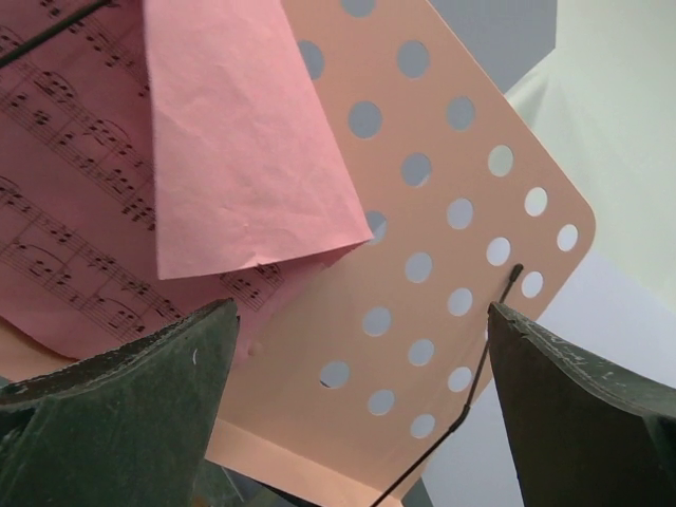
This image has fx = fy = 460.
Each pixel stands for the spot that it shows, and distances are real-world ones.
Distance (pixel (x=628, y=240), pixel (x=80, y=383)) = 105.0 cm
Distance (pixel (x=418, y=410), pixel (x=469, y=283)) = 9.7 cm
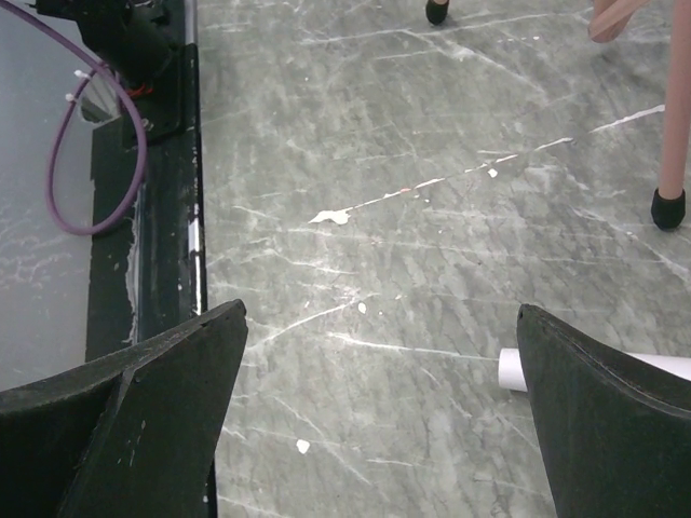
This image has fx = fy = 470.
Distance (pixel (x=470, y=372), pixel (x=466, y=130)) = 19.1 cm
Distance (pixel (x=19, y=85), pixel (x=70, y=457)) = 69.3 cm
